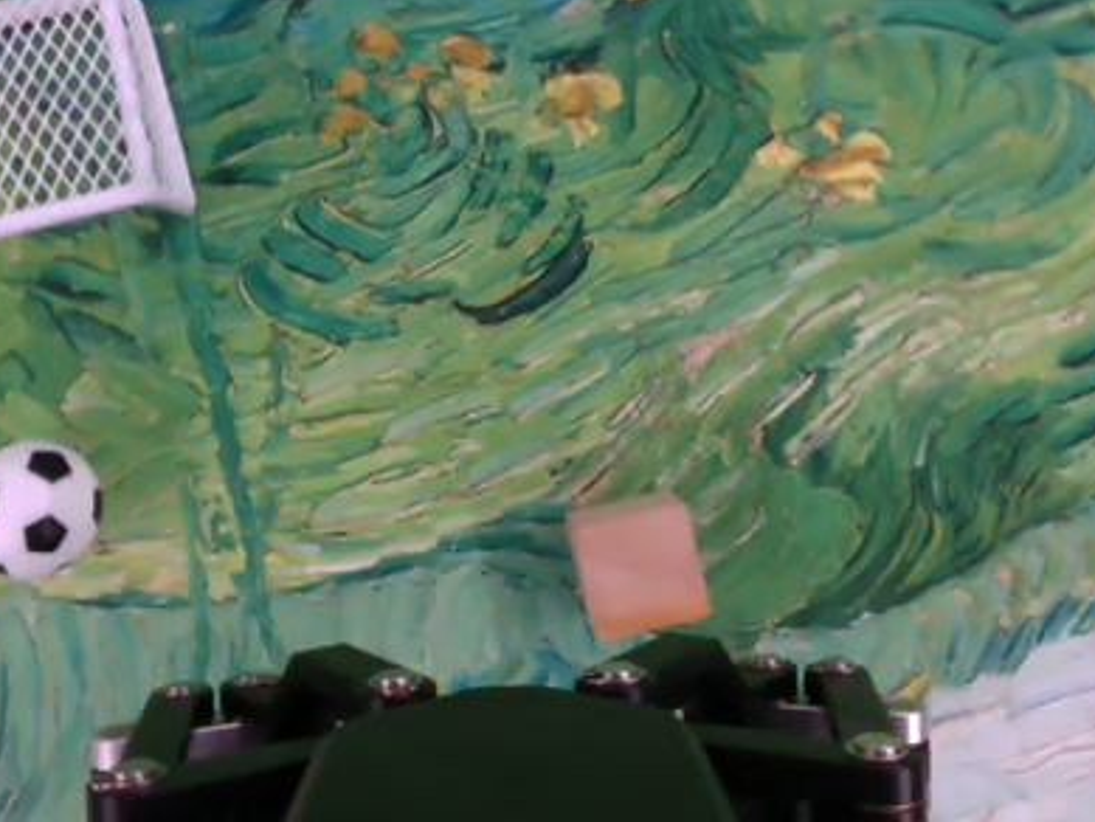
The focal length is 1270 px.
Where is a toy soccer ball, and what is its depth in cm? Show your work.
Location: (26, 499)
Endpoints: (28, 443), (28, 578)
Apparent span = 578 - 443 = 135 px
Physical span ≈ 3.4 cm
Depth = focal length * physical span / apparent span = 1270 * 3.4 / 135 = 32.0 cm
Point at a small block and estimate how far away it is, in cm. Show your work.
Location: (646, 595)
Endpoints: (580, 578), (695, 553)
Apparent span = sqrt((695 - 580)^2 + (578 - 553)^2) = 118 px
Physical span ≈ 3.1 cm
Depth = focal length * physical span / apparent span = 1270 * 3.1 / 118 = 33.4 cm
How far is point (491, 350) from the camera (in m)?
0.357
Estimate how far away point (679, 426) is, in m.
0.360
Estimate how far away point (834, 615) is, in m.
0.361
